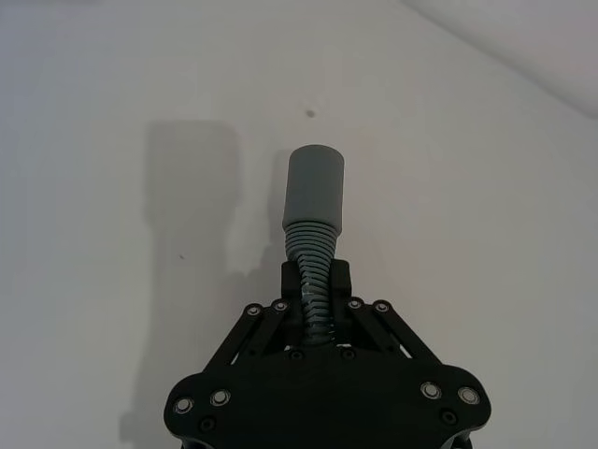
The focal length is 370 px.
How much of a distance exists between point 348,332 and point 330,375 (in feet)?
0.14

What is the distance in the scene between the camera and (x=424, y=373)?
0.11 metres

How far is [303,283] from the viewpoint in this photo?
0.16 meters

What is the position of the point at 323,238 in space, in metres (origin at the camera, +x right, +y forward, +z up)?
(0.012, 0.168, -0.006)

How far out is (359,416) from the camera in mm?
93

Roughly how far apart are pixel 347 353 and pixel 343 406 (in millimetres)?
20

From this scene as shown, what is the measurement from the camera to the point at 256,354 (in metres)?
0.12

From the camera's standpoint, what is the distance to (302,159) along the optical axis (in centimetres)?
18.4

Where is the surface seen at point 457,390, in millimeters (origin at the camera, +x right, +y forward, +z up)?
(45, 101, -46)

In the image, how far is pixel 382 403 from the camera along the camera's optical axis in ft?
0.32

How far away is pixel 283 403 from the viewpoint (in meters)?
0.10

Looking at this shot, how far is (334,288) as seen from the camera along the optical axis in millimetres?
157

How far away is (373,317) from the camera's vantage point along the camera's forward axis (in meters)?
0.14

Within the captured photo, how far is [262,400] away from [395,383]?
3.7 centimetres

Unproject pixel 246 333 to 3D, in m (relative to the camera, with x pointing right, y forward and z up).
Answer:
(-0.019, 0.139, -0.041)

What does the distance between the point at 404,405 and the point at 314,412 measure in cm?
2.4

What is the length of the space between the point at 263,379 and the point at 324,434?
0.076 feet

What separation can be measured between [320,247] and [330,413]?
82 millimetres
